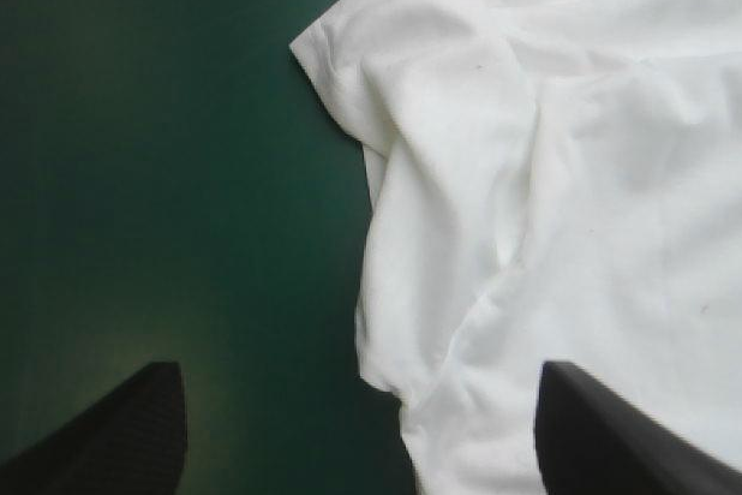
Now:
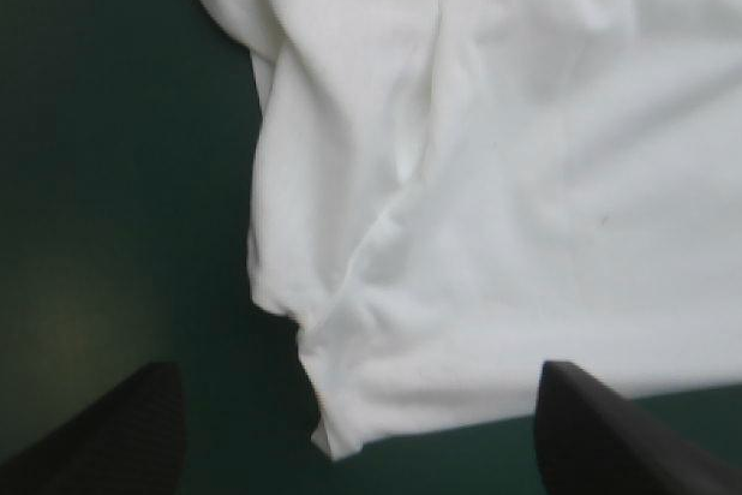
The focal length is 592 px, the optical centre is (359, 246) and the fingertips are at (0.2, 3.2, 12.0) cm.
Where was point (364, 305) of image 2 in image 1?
[463, 385]
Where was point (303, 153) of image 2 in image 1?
[410, 238]
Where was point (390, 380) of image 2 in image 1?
[487, 464]
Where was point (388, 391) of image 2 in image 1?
[485, 475]
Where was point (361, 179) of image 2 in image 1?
[464, 263]
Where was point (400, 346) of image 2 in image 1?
[497, 429]
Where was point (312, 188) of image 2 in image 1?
[418, 270]
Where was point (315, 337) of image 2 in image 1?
[416, 415]
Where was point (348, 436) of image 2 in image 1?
out of view
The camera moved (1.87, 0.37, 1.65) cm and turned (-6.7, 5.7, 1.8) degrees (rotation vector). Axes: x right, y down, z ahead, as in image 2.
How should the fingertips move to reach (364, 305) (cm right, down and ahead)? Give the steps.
In image 1: (463, 385)
Lens distortion: small
Without the rotation = (463, 385) rotated by (6.7, -5.7, -1.8) degrees = (405, 310)
Shift in x = 405 - 364 = 41 px
Pixels from centre = 405 - 359 = 46 px
Depth = (focal length · move right - pixels from centre · move ahead) / shift = (592 · 1.87 - 46 · 1.65) / 41 = (1107.04 - 75.9) / 41 = 1031.14 / 41 = 25.1 cm
Right of the camera = (x - centre x) · depth / focal length = (364 - 359) · 25.1 / 592 = 0.2 cm
Down from the camera = (y - centre y) · depth / focal length = (305 - 246) · 25.1 / 592 = 2.5 cm
Offset = (right, down, depth) - fingertips = (0.2, 2.5, 25.1) - (0.2, 3.2, 12.0) = (0.0, -0.7, 13.1) cm
Between the fingers? no
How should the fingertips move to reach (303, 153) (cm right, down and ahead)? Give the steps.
In image 1: (410, 238)
Lens distortion: small
Without the rotation = (410, 238) rotated by (6.7, -5.7, -1.8) degrees = (350, 168)
Shift in x = 350 - 303 = 47 px
Pixels from centre = 350 - 359 = -9 px
Depth = (focal length · move right - pixels from centre · move ahead) / shift = (592 · 1.87 - (-9) · 1.65) / 47 = (1107.04 - (-14.85)) / 47 = 1121.89 / 47 = 23.9 cm
Right of the camera = (x - centre x) · depth / focal length = (303 - 359) · 23.9 / 592 = -2.3 cm
Down from the camera = (y - centre y) · depth / focal length = (153 - 246) · 23.9 / 592 = -3.8 cm
Offset = (right, down, depth) - fingertips = (-2.3, -3.8, 23.9) - (0.2, 3.2, 12.0) = (-2.5, -7.0, 11.9) cm
Between the fingers? no
